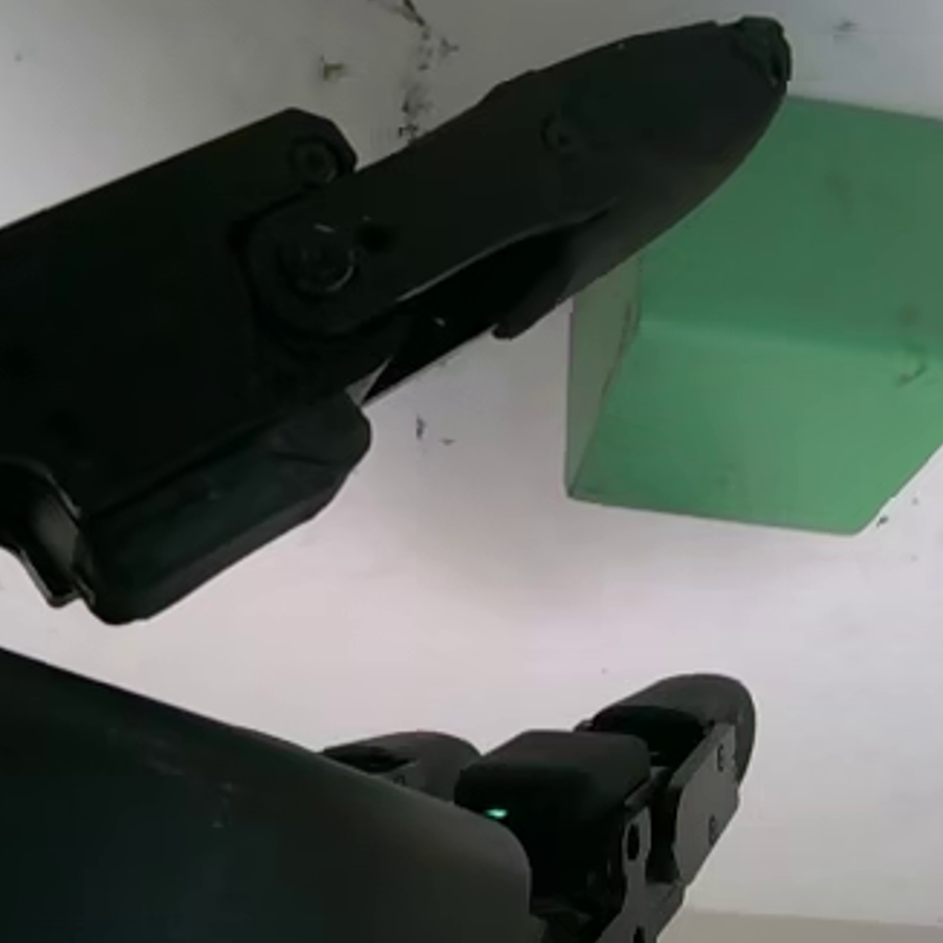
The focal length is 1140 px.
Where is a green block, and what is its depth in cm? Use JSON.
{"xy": [773, 368], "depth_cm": 14.9}
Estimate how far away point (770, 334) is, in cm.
14.6
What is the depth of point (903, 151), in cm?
16.4
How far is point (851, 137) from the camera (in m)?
0.164
